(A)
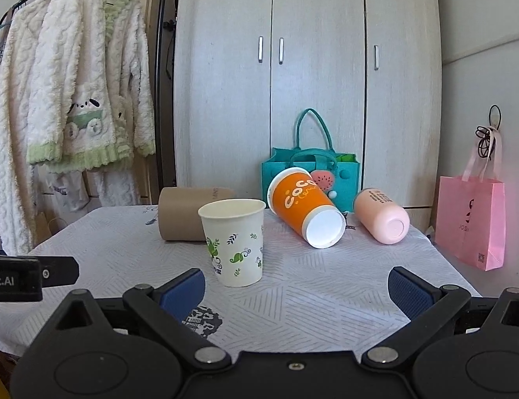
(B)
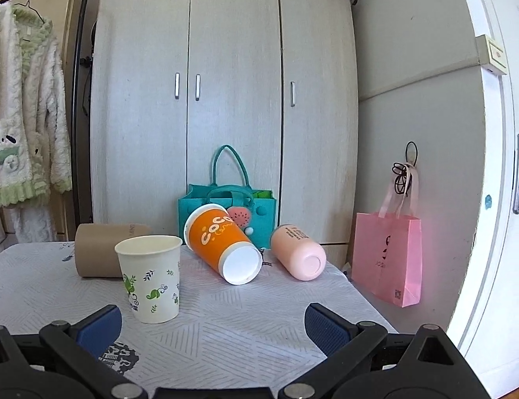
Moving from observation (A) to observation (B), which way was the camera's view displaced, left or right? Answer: Right.
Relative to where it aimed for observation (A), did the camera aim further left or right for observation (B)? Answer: Right.
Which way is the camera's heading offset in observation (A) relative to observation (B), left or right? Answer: Left.
